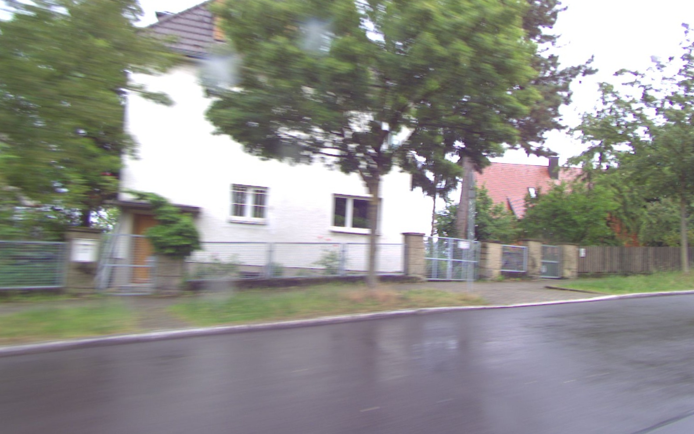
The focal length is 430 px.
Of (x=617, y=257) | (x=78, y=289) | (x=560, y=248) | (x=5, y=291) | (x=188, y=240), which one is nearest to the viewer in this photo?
(x=5, y=291)

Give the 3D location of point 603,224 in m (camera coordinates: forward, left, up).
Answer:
(17.52, -10.38, -0.29)

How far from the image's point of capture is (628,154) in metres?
15.8

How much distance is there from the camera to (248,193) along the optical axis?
47.5ft

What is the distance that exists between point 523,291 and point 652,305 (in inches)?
111

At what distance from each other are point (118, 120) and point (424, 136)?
292 inches

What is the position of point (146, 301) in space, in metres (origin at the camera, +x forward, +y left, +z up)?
(9.02, 4.21, -1.70)

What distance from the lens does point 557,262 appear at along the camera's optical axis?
1677 cm

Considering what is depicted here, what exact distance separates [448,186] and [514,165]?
16.9 m

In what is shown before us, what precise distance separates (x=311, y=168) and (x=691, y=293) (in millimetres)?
11633

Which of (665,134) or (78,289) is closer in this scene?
(78,289)

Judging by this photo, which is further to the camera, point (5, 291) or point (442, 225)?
point (442, 225)

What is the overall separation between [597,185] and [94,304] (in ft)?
59.1

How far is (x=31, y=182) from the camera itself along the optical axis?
1279 cm

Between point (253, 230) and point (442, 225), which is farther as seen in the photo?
point (442, 225)

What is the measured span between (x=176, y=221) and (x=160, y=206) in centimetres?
52

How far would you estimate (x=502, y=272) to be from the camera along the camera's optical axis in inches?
610

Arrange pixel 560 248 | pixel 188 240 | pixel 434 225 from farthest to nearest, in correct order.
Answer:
pixel 434 225
pixel 560 248
pixel 188 240

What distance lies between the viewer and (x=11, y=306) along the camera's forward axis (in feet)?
26.6

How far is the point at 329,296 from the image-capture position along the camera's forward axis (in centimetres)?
882

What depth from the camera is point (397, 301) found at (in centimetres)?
871

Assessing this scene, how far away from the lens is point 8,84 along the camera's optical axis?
588 cm

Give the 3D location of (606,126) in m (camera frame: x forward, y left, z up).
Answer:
(15.38, -9.18, 3.06)
